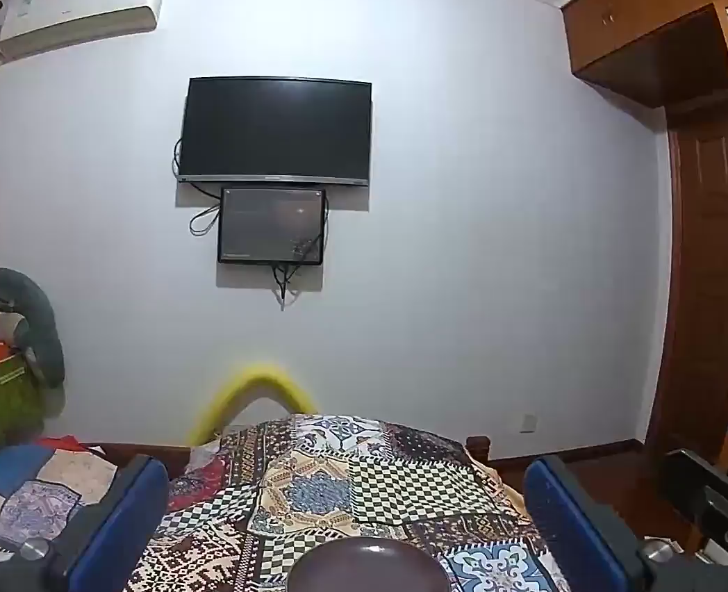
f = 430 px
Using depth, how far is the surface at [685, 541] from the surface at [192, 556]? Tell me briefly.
Approximately 1.88 metres.
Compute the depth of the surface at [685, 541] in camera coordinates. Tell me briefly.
Approximately 1.18 metres.
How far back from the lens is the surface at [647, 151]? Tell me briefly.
Roughly 1.93 metres from the viewpoint.
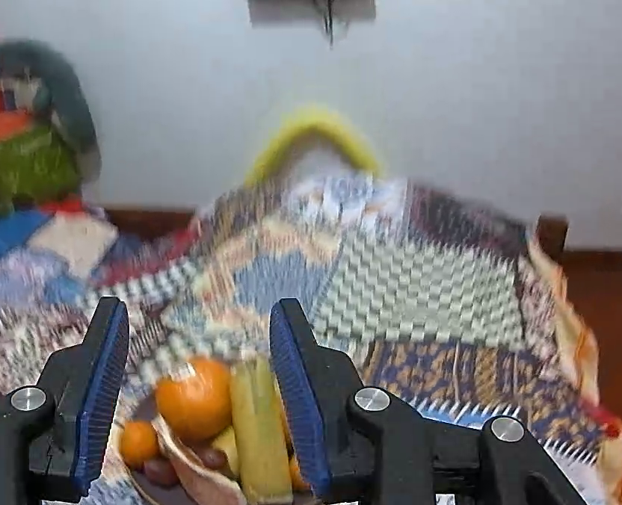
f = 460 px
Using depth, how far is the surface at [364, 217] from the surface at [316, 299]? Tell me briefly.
Approximately 0.18 metres.
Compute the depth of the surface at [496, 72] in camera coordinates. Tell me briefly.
Approximately 1.32 metres.
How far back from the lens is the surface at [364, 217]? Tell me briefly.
Roughly 0.70 metres from the viewpoint.
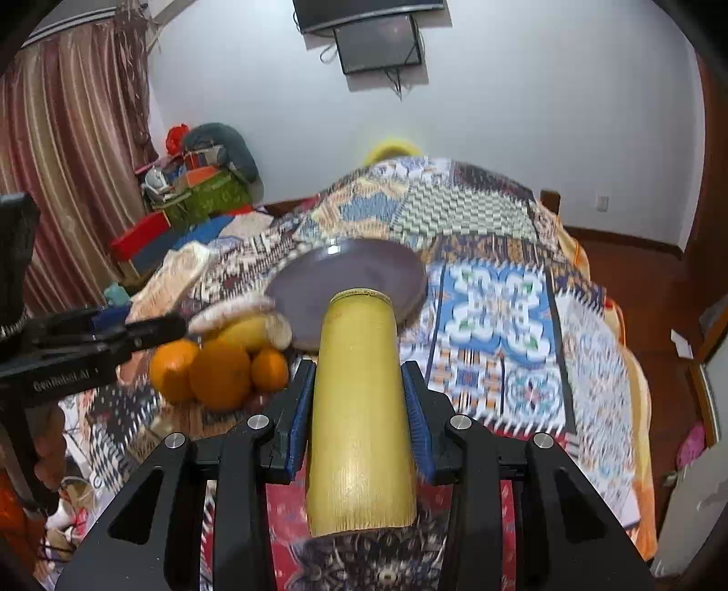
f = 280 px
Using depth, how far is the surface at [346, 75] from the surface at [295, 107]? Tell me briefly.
Approximately 0.35 metres.
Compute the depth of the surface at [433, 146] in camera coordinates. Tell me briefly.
Approximately 1.26 metres.
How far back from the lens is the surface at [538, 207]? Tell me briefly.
Roughly 0.51 metres from the viewpoint.
